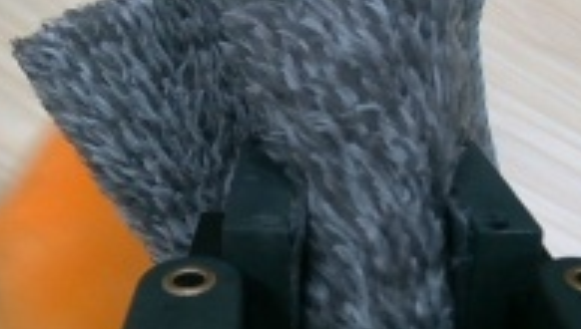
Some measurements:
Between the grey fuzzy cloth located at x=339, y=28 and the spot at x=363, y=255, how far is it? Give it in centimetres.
A string stretched from the spot at x=363, y=255 to the grey fuzzy cloth located at x=339, y=28 would measure 2.8 cm.

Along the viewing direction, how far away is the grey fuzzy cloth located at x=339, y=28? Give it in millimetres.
The z-distance from the camera to the grey fuzzy cloth located at x=339, y=28 is 81 mm.

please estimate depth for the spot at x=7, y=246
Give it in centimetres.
From the lens, the spot at x=7, y=246 is about 16.0 cm away.

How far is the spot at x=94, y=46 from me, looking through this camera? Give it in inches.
The range from the camera to the spot at x=94, y=46 is 3.8 in.

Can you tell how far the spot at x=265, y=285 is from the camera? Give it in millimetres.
The estimated depth of the spot at x=265, y=285 from the camera is 76 mm.

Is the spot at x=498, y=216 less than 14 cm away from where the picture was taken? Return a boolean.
true

